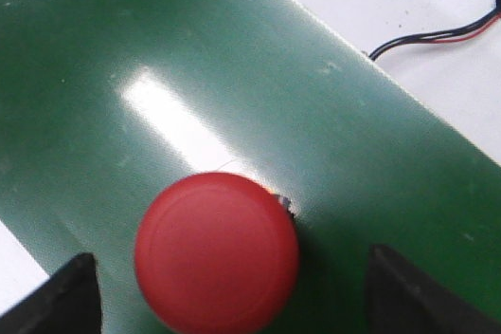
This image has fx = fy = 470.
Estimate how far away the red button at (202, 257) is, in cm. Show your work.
Real size ≈ 4.2 cm
Endpoints: (134, 257), (297, 257)
Size in pixels = 297 - 134 = 163 px
Distance from the camera = focal length * real size / size in pixels = 470 * 4.2 / 163 = 12.1 cm
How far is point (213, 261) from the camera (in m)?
0.114
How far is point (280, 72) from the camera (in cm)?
18.9
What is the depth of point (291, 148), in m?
0.182
